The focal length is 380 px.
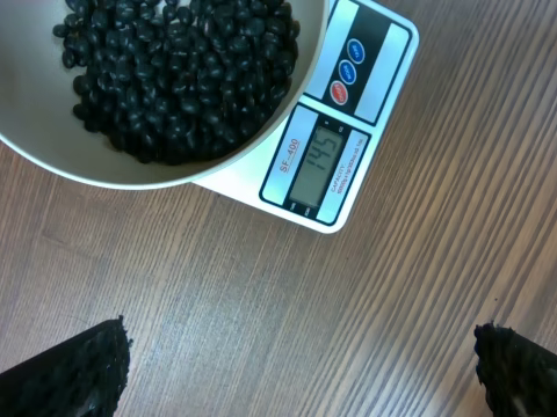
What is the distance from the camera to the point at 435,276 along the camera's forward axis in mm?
274

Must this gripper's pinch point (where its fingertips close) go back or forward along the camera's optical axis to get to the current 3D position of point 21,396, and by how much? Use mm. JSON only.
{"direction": "back", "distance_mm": 29}

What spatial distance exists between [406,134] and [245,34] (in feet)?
0.43

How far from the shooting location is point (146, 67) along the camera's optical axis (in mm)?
208

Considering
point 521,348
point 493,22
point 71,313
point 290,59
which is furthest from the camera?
point 71,313

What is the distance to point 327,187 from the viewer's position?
0.25 metres

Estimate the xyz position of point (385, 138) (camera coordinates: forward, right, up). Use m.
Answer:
(0.264, 0.077, 0.050)

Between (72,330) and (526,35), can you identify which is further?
(72,330)

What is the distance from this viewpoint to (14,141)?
170 millimetres

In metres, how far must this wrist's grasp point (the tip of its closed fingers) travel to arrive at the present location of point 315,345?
0.20

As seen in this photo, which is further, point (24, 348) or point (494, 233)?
point (24, 348)

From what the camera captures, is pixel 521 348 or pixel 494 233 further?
pixel 494 233

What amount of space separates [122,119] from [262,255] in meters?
0.13

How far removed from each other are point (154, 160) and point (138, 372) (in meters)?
0.17

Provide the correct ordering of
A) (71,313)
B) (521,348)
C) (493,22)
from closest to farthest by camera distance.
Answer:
1. (521,348)
2. (493,22)
3. (71,313)

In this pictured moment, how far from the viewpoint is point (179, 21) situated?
8.28 inches

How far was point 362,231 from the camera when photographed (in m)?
0.27

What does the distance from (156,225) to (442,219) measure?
208 mm

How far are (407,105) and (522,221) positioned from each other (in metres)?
0.12

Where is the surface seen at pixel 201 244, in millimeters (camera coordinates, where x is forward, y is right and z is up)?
(276, -55, -26)

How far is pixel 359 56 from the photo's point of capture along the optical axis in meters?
0.24

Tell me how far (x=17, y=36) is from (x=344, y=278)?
0.24 m

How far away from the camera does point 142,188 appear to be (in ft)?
0.55

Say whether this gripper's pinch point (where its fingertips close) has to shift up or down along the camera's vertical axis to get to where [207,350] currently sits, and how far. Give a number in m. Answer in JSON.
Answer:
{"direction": "down", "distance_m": 0.072}

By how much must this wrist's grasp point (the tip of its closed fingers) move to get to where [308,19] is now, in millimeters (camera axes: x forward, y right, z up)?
(94, 8, 130)

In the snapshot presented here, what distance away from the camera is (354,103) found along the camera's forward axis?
9.69 inches

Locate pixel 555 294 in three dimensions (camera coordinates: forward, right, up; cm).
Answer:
(27.2, 21.5, -6.7)
